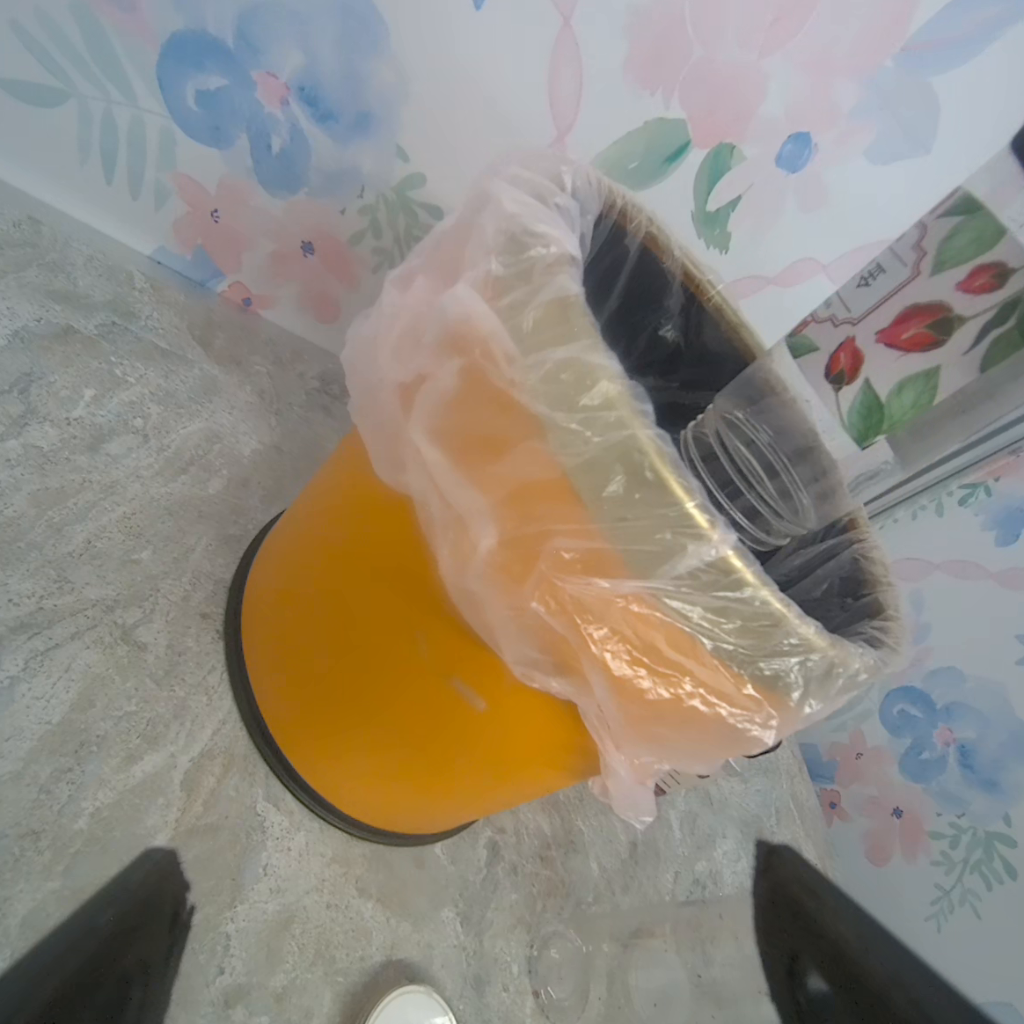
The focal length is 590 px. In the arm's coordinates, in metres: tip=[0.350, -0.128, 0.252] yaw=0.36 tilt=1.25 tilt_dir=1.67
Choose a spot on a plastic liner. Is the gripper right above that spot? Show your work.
Plastic liner: at (544, 347)
Spot straight below the gripper: (114, 983)
Gap right in the picture ≈ 0.010 m
Gap up in the picture ≈ 0.119 m
Picture right, in the arm's axes = (cos(yaw), sin(yaw)) = (cos(0.36), sin(0.36)) = (0.936, 0.352)
Picture up, in the arm's axes = (-sin(yaw), cos(yaw)) = (-0.352, 0.936)
Move = gap right · picture right + gap up · picture up = 0.010 · (0.936, 0.352) + 0.119 · (-0.352, 0.936) = (-0.033, 0.115) m
New position = tip + move = (0.350, -0.128) + (-0.033, 0.115) = (0.317, -0.013) m
Distance to move = √((-0.033)² + 0.115²) = 0.120 m
Lined up (within 0.02 m)? 0.120 ≥ 0.02, so no
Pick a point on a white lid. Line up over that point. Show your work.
White lid: at (415, 1006)
Spot straight below the gripper: (114, 983)
Gap right in the picture ≈ 0.142 m
Gap up in the picture ≈ -0.003 m
Picture right, in the arm's axes = (cos(yaw), sin(yaw)) = (cos(0.36), sin(0.36)) = (0.936, 0.352)
Picture up, in the arm's axes = (-sin(yaw), cos(yaw)) = (-0.352, 0.936)
Move = gap right · picture right + gap up · picture up = 0.142 · (0.936, 0.352) + (-0.003) · (-0.352, 0.936) = (0.134, 0.047) m
New position = tip + move = (0.350, -0.128) + (0.134, 0.047) = (0.484, -0.081) m
Distance to move = √(0.134² + 0.047²) = 0.142 m
Lined up before the move (within 0.02 m)? 0.142 ≥ 0.02, so no
